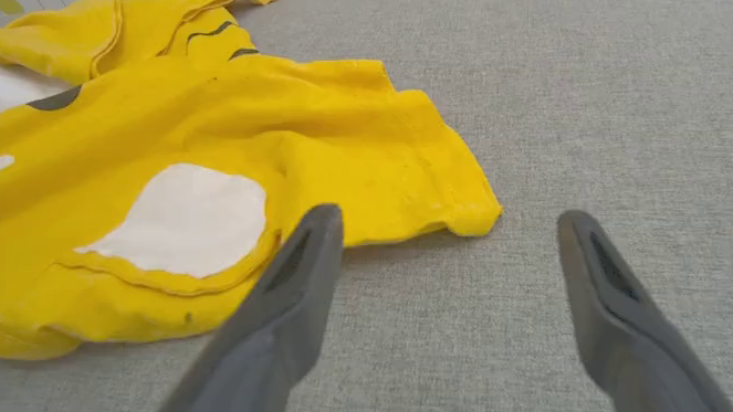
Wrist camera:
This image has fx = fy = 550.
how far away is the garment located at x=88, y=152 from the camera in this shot Estimated at 0.244 m.
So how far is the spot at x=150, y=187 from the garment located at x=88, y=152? I get 0.033 m.
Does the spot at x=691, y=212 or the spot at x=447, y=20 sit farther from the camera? Probably the spot at x=447, y=20.
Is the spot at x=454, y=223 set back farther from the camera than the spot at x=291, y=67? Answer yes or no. no
